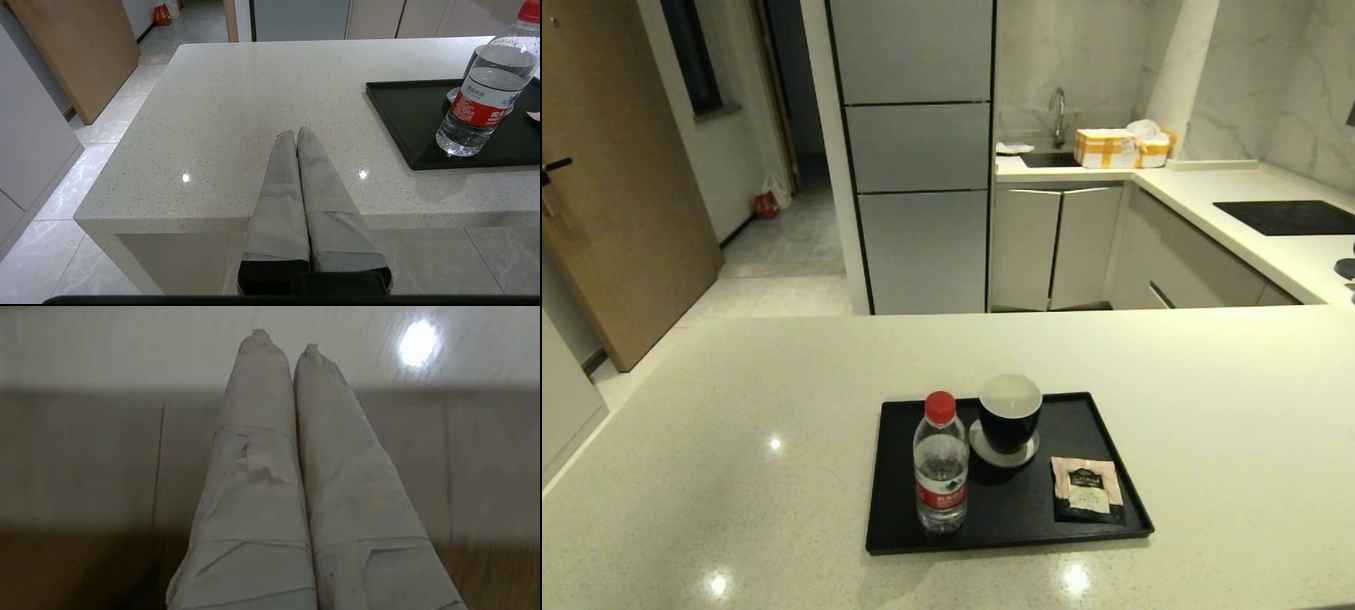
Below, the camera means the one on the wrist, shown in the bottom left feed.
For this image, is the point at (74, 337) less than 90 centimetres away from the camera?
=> Yes.
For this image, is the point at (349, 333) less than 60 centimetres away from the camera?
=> Yes.
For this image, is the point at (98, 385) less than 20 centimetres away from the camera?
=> No.
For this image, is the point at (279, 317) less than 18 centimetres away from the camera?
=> No.
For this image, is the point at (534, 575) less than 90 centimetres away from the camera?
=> No.
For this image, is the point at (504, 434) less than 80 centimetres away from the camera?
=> No.
